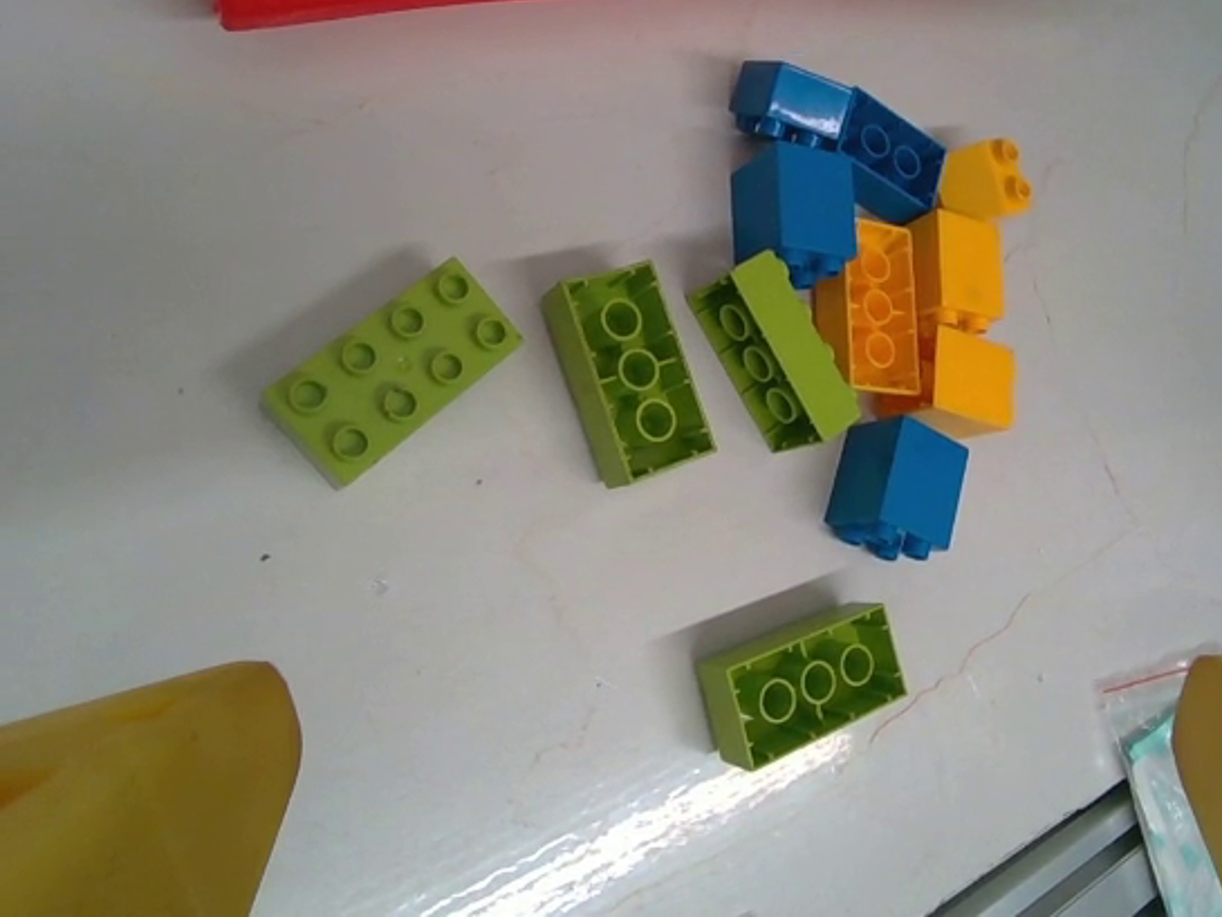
In this photo, of the small lime-green studded plastic brick at (375,384) and the big blue brick at (900,480), the more distant one is the big blue brick.
The breadth of the lime green lego at (790,687) is about 3.5 centimeters.
The width across the big blue brick at (900,480) works out to 4.3 centimeters.
Width-wise, the small lime-green studded plastic brick at (375,384) comes in at 3.0 centimeters.
Measured from the camera, the lime green lego at (790,687) is 27.0 centimeters away.
The straight-line distance between the lime green lego at (790,687) and the big blue brick at (900,480) is 7.6 centimeters.
